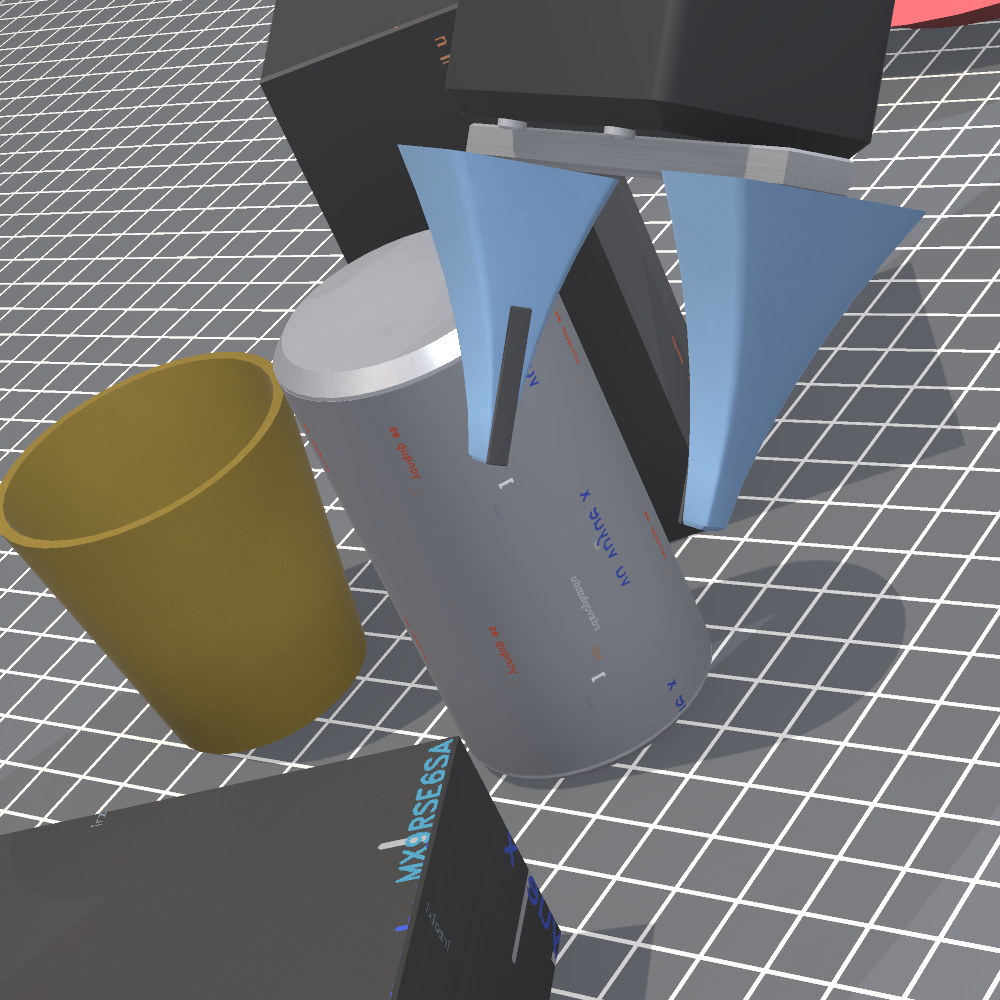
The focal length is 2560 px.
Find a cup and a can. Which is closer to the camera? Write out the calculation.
Cup: at (203, 568), depth ≈ 63.7 cm
Can: at (495, 553), depth ≈ 57.3 cm
Comparison: 57.3 < 63.7
Answer: can
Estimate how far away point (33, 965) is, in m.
0.530
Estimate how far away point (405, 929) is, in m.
0.493
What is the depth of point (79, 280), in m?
0.984
